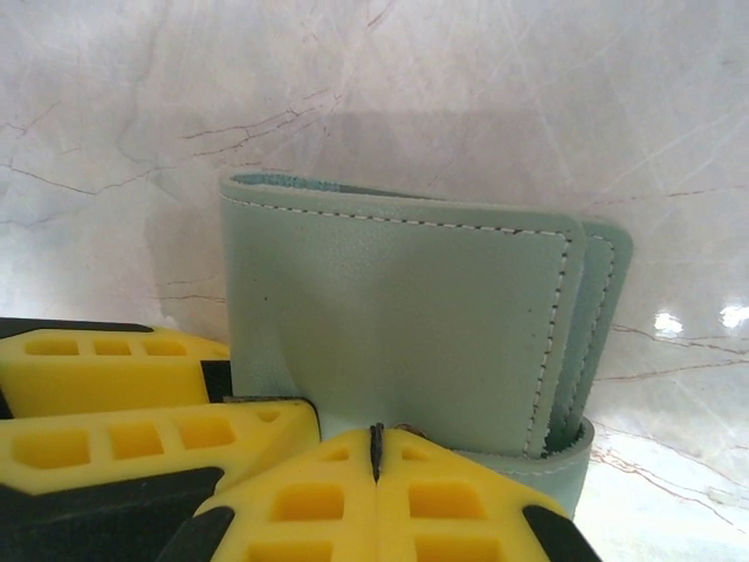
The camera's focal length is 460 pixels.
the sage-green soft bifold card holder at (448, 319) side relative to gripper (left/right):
Right
